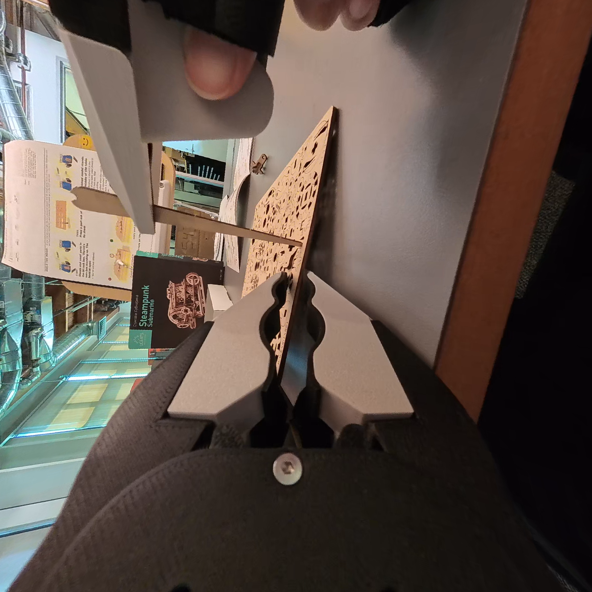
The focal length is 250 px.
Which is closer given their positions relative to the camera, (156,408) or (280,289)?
(156,408)

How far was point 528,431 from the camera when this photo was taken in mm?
149

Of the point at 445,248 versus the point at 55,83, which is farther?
the point at 55,83

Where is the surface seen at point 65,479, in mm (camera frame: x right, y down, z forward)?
(-2361, 1887, 2548)

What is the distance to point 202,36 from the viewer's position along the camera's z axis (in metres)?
0.071

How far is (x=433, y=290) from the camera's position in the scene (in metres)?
0.081

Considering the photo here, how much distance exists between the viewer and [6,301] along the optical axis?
9.319 ft

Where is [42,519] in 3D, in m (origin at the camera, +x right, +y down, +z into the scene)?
(-2.403, 2.117, 2.354)

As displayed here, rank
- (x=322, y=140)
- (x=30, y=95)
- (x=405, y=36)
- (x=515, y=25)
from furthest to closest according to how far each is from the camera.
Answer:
(x=30, y=95) → (x=322, y=140) → (x=405, y=36) → (x=515, y=25)

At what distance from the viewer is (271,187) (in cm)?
24.1

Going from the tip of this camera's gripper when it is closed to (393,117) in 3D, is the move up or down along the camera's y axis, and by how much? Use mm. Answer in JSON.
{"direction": "up", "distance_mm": 60}

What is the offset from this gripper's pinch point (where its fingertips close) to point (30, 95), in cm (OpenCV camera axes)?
(-316.2, -238.3, 281.1)

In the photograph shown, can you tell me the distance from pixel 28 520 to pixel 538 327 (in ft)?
13.175

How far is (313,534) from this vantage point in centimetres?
4.2

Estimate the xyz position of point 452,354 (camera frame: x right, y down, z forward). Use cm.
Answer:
(5.0, 1.9, 7.9)

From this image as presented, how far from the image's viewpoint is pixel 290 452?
0.173 ft

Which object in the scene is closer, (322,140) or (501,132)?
(501,132)

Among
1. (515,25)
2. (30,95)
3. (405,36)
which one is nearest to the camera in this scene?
(515,25)

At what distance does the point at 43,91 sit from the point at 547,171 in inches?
194.06

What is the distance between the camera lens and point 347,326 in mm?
92

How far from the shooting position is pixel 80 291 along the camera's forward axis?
0.571m

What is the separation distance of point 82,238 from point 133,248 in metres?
0.108

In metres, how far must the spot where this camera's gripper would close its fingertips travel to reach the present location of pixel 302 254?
0.013

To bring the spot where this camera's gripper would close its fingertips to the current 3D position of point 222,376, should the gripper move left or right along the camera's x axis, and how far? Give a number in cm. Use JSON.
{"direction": "left", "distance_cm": 2.1}

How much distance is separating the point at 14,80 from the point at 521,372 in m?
4.995

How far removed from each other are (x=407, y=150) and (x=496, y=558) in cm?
11.3
